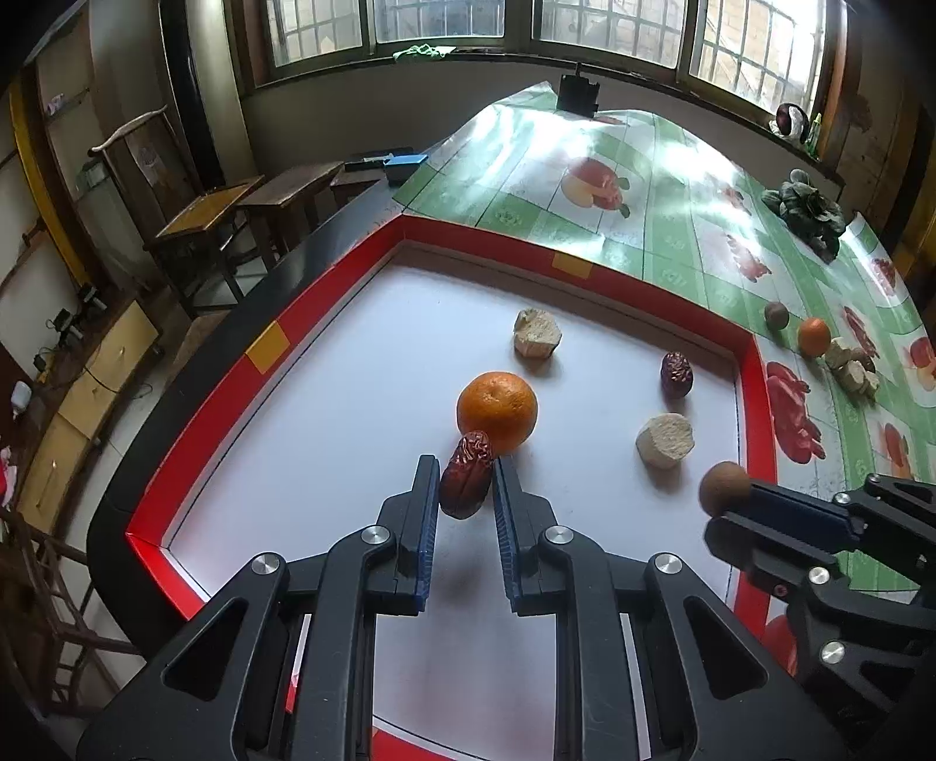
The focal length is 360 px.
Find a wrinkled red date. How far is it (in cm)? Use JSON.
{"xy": [466, 479], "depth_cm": 11.5}
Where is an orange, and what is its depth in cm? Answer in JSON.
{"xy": [498, 403], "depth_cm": 14.0}
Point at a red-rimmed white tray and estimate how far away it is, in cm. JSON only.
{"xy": [320, 424], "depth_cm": 16.8}
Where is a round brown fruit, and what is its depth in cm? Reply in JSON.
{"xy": [726, 484], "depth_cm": 9.9}
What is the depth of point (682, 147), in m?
0.40
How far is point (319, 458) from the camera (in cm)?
15.7
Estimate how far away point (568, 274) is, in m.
0.22
